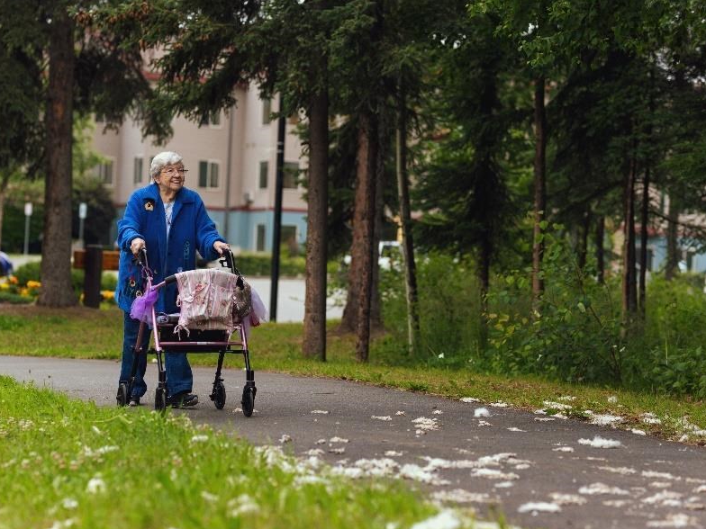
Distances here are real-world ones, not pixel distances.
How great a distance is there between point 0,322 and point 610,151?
11316 millimetres

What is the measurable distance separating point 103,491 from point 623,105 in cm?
1325

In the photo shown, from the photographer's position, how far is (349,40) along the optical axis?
51.2ft

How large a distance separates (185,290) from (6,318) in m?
15.5

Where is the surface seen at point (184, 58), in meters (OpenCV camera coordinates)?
(-2.17, -2.66, 17.50)

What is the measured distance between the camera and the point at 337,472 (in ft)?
21.9

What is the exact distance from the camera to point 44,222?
26.0 metres

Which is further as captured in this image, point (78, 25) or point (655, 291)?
point (655, 291)

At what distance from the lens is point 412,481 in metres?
6.75

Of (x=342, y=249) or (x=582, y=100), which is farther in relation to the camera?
(x=342, y=249)

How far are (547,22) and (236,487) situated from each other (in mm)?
8096

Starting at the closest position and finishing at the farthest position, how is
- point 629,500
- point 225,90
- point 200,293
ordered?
point 629,500
point 200,293
point 225,90

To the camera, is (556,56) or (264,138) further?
(264,138)

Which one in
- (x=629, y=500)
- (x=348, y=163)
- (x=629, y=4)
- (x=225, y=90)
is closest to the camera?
(x=629, y=500)

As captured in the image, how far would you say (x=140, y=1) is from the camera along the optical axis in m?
16.7

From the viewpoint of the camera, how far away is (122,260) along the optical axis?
10.2 meters

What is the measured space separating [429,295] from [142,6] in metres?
6.70

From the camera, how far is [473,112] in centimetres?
2007

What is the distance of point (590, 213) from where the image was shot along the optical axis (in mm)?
21980

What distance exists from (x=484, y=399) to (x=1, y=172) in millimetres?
19975

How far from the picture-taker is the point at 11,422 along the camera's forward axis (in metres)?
9.18

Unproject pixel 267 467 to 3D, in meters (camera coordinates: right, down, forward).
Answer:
(-0.42, 0.99, 6.67)

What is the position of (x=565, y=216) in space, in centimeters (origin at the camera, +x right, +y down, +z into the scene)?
(337, -76, 2169)
